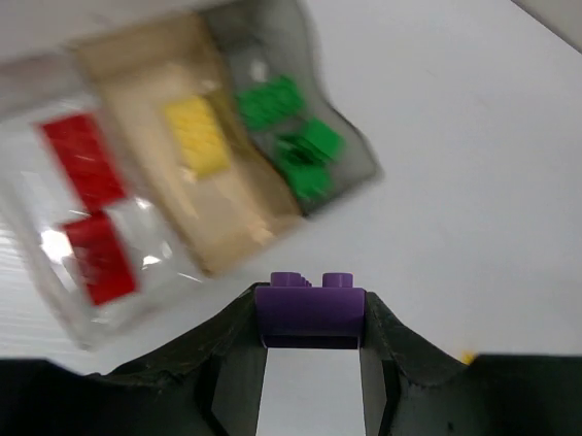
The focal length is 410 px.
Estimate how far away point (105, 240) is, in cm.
28.3
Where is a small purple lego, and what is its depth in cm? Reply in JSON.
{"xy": [301, 314], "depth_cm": 12.8}
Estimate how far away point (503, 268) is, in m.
0.48
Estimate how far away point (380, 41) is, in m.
0.41
